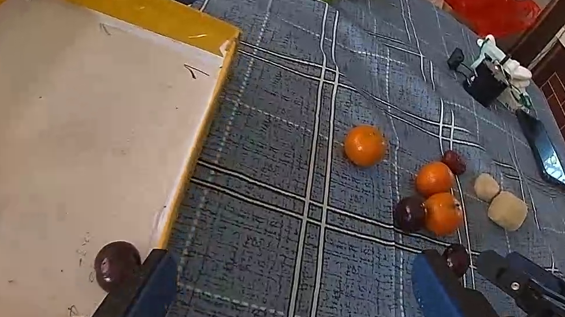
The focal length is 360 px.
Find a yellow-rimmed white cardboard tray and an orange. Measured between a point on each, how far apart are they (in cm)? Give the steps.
Yellow-rimmed white cardboard tray: pixel (77, 87), depth ~ 22.1 cm
Orange: pixel (365, 145), depth ~ 28.5 cm
Gap in the image plane ~ 22.1 cm
Depth gap = 28.5 - 22.1 = 6.4 cm
Straight-line distance = sqrt(gap in the image plane**2 + depth gap**2) = sqrt(22.1**2 + 6.4**2) = 23.0 cm
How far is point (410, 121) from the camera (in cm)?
37.1
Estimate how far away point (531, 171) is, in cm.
43.8
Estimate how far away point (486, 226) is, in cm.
32.6
